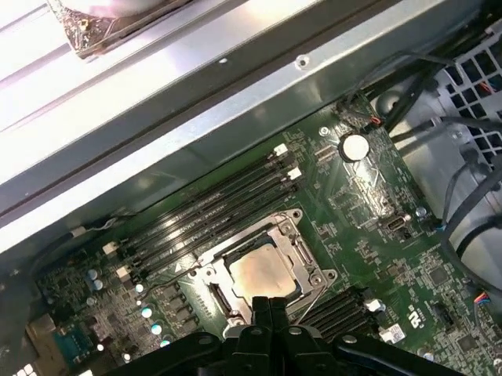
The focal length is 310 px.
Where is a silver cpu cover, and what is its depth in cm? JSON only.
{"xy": [267, 260], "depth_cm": 23.8}
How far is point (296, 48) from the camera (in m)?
0.099
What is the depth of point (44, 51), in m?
0.271
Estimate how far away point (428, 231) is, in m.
0.247
